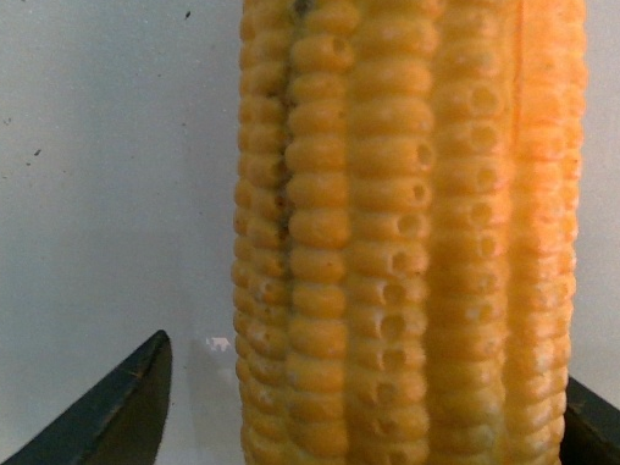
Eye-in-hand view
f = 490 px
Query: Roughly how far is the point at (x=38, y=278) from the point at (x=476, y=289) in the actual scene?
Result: 0.091 meters
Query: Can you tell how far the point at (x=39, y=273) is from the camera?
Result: 0.102 meters
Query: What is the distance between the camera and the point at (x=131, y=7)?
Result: 0.094 meters
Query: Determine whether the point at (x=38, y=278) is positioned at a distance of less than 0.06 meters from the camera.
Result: No
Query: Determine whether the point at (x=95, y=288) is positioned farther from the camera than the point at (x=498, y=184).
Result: Yes
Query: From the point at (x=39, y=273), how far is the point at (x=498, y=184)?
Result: 0.093 meters
